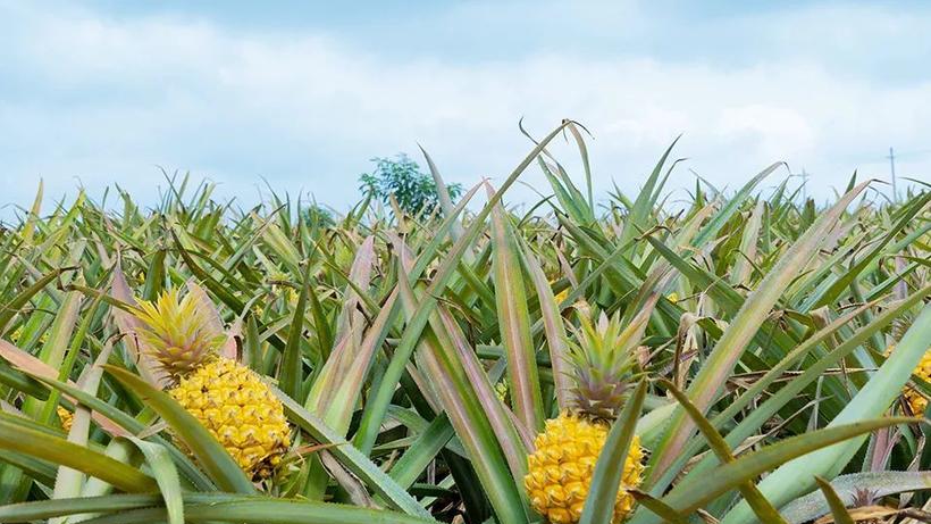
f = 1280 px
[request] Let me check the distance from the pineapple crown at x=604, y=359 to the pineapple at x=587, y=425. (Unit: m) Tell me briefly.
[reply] ~0.08 m
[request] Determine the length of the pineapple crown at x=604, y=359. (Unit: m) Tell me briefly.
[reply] 0.12 m.
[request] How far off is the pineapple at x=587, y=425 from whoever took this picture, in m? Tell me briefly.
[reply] About 1.49 m from the camera.
